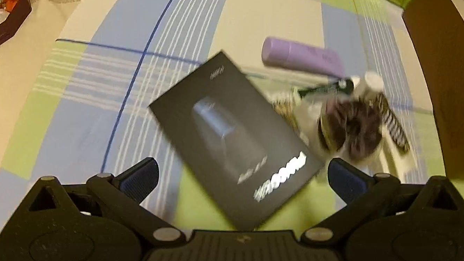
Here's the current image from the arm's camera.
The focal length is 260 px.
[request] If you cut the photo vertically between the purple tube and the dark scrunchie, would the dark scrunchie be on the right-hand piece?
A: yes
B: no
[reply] A
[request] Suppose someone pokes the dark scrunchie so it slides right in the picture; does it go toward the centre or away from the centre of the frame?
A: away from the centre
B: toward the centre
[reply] A
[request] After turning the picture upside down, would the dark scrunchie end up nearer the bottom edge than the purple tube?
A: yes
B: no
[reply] B
